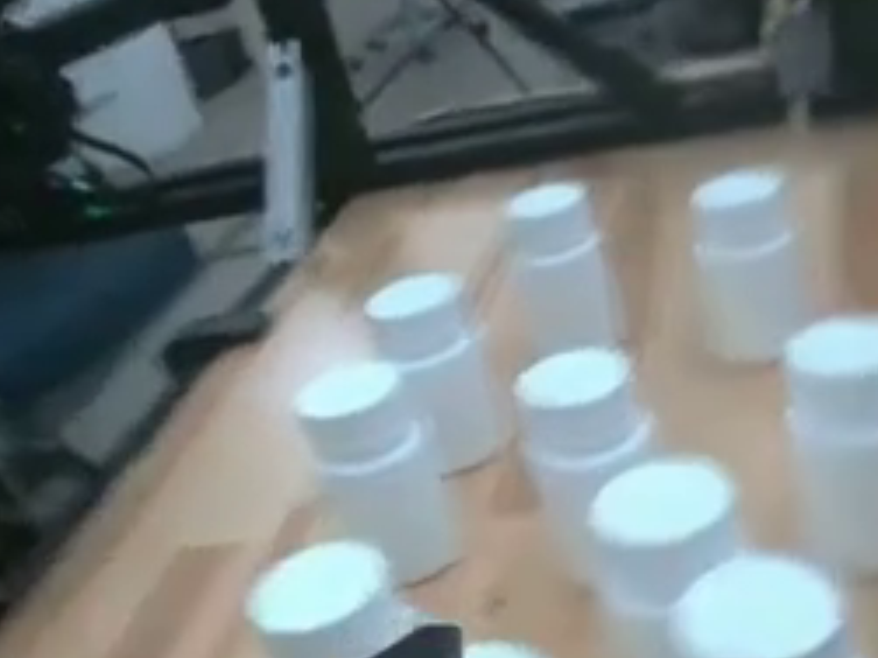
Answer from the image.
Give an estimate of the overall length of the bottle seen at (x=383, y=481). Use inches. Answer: 3.0in
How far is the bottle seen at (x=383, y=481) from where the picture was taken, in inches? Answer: 14.7in
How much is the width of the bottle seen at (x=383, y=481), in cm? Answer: 3.7cm
